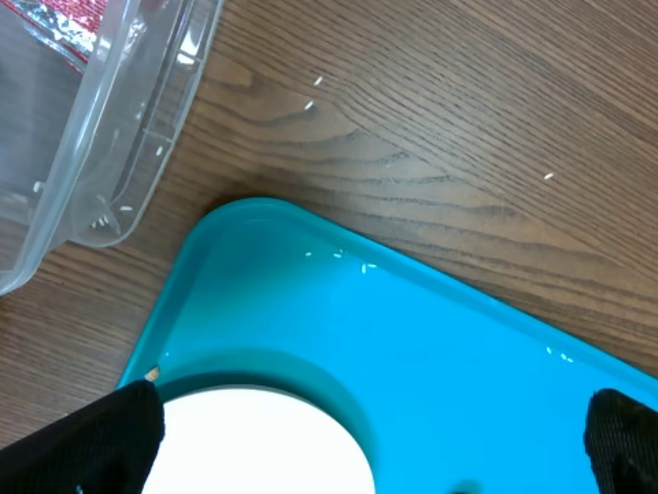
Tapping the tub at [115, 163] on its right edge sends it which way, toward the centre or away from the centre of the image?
away from the centre
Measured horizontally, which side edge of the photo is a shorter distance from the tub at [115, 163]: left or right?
left
